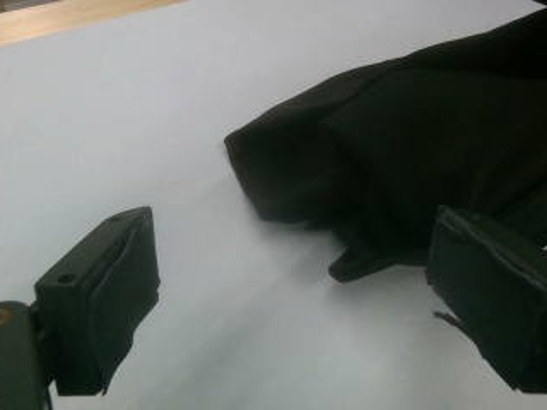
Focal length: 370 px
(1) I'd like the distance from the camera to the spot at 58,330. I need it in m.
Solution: 0.06m.
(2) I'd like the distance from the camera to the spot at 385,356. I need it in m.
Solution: 0.15m.
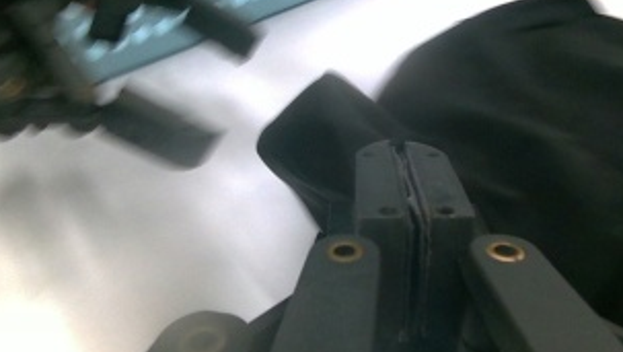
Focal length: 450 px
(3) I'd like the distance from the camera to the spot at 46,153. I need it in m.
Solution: 0.28m.
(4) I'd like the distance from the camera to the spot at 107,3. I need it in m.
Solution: 0.20m.
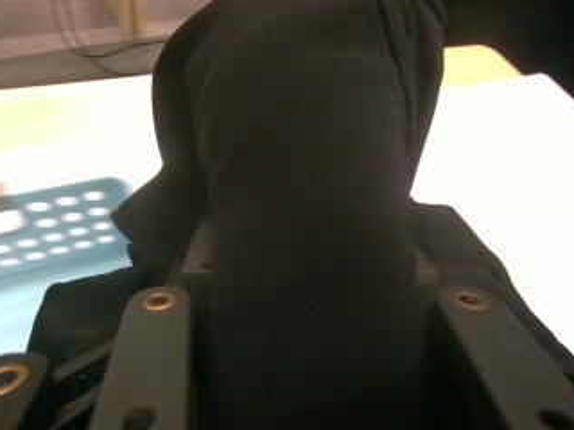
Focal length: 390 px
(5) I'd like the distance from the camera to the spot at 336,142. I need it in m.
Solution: 0.08m.
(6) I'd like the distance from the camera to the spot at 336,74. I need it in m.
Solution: 0.08m.
